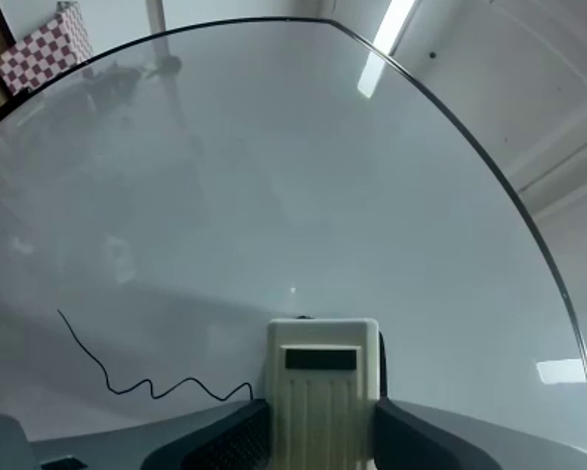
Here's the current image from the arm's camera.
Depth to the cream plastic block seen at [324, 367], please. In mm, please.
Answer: 82
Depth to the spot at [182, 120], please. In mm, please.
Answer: 190
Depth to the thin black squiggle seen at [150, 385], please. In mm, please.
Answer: 98
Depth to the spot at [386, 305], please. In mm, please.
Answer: 129
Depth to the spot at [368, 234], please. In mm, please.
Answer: 151
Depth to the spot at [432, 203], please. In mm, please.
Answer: 174
